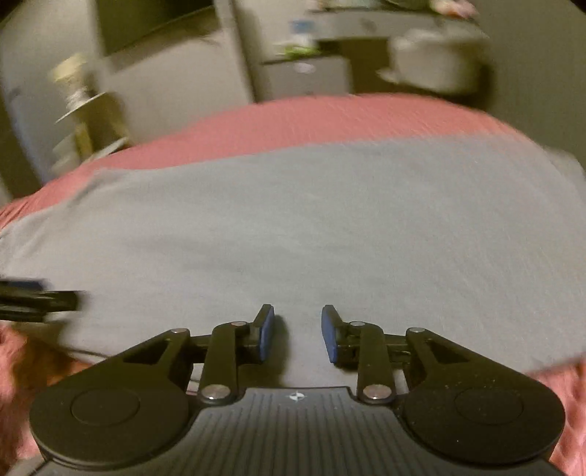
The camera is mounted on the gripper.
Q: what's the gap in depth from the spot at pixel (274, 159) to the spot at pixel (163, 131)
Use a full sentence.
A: The extra depth of the spot at pixel (163, 131) over the spot at pixel (274, 159) is 141.2 cm.
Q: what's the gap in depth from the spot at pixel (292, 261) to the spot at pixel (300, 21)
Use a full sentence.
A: The extra depth of the spot at pixel (300, 21) over the spot at pixel (292, 261) is 96.5 cm.
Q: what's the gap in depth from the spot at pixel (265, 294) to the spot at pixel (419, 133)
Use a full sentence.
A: The extra depth of the spot at pixel (419, 133) over the spot at pixel (265, 294) is 13.1 cm.
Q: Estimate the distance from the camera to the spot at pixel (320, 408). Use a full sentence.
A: The depth of the spot at pixel (320, 408) is 5.2 cm.
